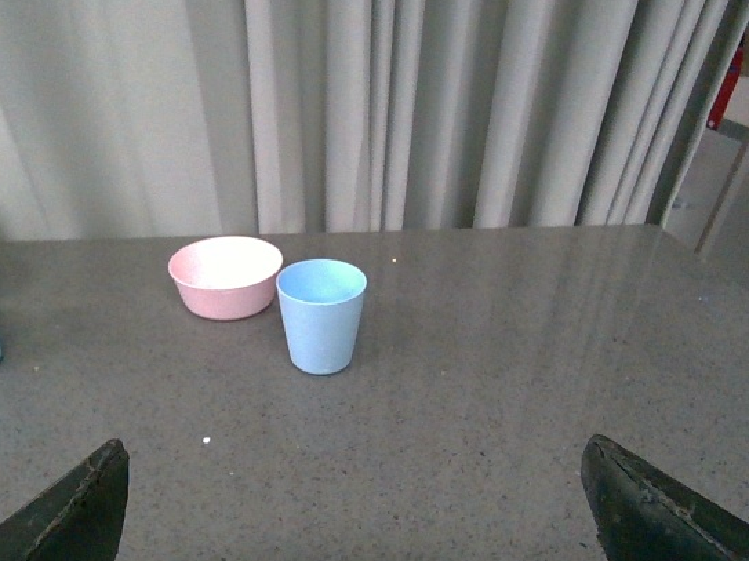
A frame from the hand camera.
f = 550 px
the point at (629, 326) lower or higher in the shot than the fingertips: higher
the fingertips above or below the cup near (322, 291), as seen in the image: below
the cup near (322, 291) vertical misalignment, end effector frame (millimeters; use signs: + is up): -153
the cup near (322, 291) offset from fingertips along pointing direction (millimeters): 379
